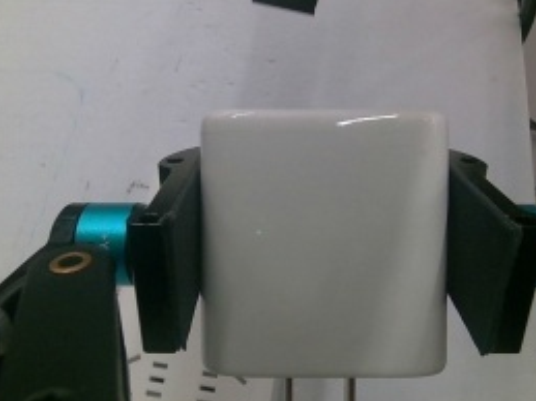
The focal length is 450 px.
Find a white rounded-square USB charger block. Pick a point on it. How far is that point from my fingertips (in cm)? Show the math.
Where the fingertips would meet: at (315, 207), depth ≈ 11.4 cm
White rounded-square USB charger block: at (323, 180), depth ≈ 7.2 cm
Ahead = object depth − fingertip depth = 7.2 − 11.4 = -4.2 cm
Right of the fingertips ≈ -0.2 cm
Down from the fingertips ≈ -0.7 cm
Total distance = √(ahead² + right² + down²) = √((-4.2)² + (-0.2)² + (-0.7)²) = 4.3 cm
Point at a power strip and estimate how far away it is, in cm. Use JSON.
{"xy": [185, 395], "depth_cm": 20.7}
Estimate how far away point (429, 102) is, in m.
0.290
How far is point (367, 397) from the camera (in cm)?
22.4
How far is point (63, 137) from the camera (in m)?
0.310
